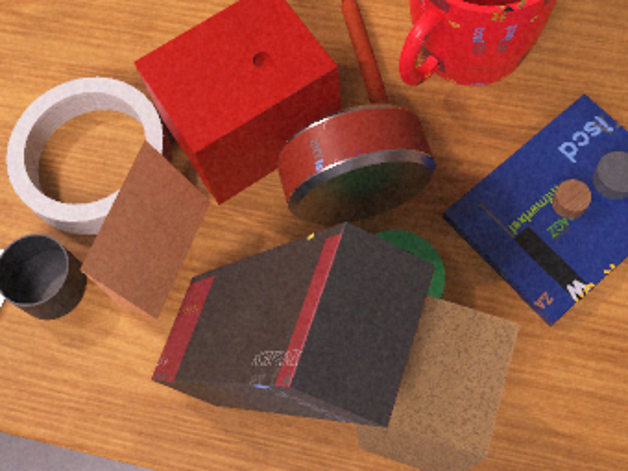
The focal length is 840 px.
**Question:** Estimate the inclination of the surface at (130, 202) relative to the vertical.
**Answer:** roughly 19 degrees

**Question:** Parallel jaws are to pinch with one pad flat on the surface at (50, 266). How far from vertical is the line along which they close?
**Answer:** roughly 0 degrees

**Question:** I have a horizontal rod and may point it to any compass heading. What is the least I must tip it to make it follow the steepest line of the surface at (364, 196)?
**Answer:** roughly 90 degrees

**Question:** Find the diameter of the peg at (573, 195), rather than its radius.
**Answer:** roughly 2 centimetres

